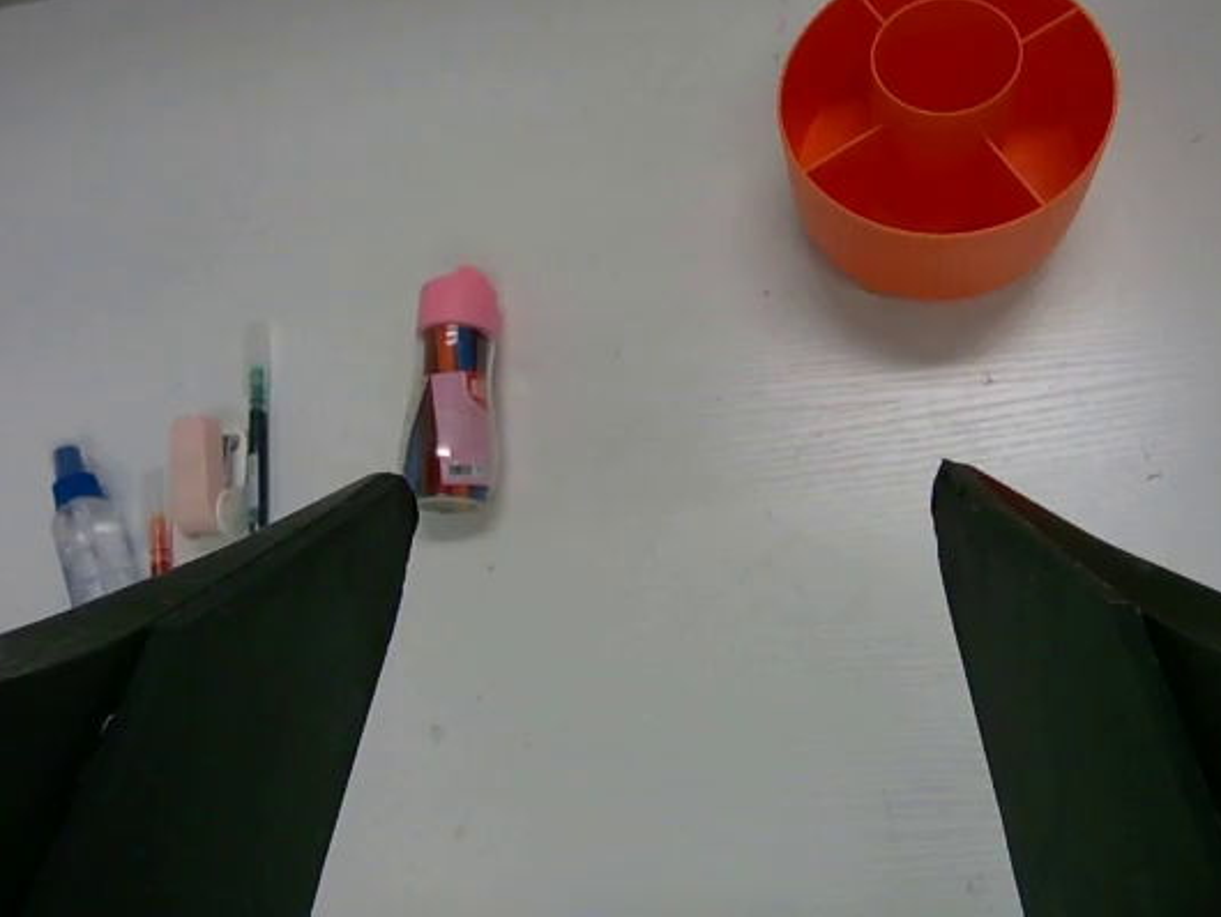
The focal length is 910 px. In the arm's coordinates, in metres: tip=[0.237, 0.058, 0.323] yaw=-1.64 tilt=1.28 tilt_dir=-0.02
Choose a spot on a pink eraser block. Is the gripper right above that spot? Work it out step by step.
Pink eraser block: pixel (199, 478)
Spot straight below the gripper: (821, 660)
Gap right in the picture ≈ -0.317 m
Gap up in the picture ≈ 0.097 m
Picture right, in the arm's axes = (cos(yaw), sin(yaw)) = (cos(-1.64), sin(-1.64)) = (-0.069, -0.998)
Picture up, in the arm's axes = (-sin(yaw), cos(yaw)) = (0.998, -0.069)
Move = gap right × picture right + gap up × picture up = -0.317 × (-0.069, -0.998) + 0.097 × (0.998, -0.069) = (0.119, 0.310) m
Goal = tip + move = (0.237, 0.058) + (0.119, 0.310) = (0.356, 0.368) m
Distance to move = √(0.119² + 0.310²) = 0.332 m
Lined up (within 0.02 m)? 0.332 ≥ 0.02, so no
